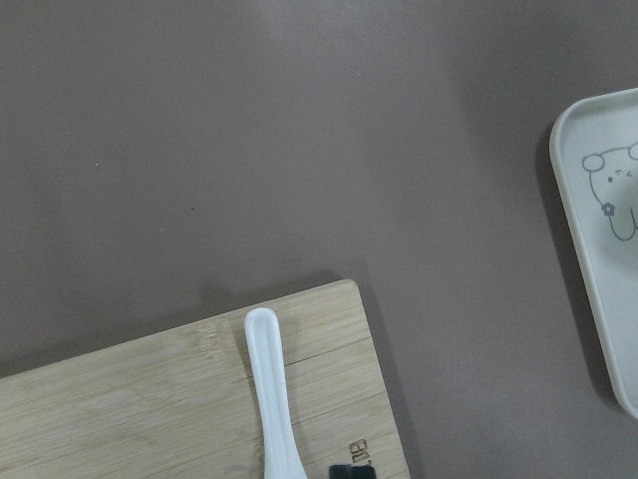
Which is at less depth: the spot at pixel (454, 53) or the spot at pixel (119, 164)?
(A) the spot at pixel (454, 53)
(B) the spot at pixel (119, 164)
(B) the spot at pixel (119, 164)
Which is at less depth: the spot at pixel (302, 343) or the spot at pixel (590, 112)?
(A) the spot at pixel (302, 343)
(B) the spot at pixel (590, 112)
(A) the spot at pixel (302, 343)
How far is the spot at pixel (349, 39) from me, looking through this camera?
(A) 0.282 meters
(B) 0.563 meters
(A) 0.282 meters
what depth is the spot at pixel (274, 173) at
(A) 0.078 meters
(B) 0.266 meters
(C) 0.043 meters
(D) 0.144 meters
(B) 0.266 meters
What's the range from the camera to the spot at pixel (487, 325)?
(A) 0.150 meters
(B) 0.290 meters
(B) 0.290 meters
